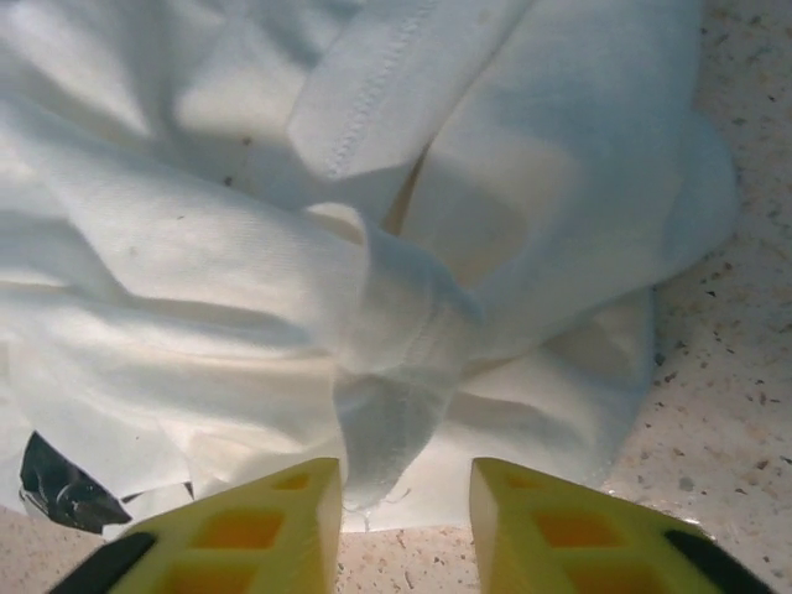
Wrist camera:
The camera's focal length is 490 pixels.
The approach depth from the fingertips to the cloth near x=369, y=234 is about 0.023 m.
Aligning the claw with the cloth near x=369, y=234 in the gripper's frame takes 0.007 m left and 0.042 m up.
